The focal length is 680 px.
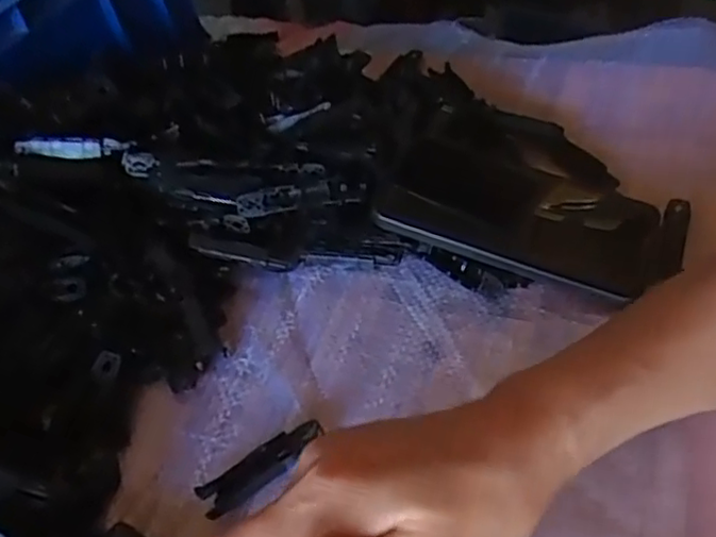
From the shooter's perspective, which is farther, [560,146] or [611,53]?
[611,53]

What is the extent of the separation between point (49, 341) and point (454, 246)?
23.2cm

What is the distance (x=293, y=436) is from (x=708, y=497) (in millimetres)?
204

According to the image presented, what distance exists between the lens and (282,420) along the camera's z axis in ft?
1.214

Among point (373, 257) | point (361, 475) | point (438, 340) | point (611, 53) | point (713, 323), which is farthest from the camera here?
point (611, 53)

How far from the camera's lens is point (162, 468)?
37.1cm

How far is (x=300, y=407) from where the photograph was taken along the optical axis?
0.372 meters

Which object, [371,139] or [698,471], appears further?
[371,139]

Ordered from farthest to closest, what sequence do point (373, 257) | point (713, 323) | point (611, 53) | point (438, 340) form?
point (611, 53), point (373, 257), point (438, 340), point (713, 323)

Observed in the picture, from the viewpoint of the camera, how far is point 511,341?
14.75 inches

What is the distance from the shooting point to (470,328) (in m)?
0.385

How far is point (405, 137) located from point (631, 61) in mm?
218

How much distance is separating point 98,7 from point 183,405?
1.035ft

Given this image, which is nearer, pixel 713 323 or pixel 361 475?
pixel 361 475

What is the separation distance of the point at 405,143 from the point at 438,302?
11.2cm

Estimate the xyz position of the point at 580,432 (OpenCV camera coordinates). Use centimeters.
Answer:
(7.7, 5.6, 22.3)

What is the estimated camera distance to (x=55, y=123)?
18.18 inches

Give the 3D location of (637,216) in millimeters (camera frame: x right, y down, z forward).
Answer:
(178, -33, 408)

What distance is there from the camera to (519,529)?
204 millimetres

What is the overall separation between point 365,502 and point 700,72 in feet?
1.485

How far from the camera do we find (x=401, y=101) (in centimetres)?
47.4

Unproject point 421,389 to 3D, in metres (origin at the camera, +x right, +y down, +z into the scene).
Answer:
(0.036, 0.066, 0.366)

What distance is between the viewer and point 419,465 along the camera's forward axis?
0.666 ft
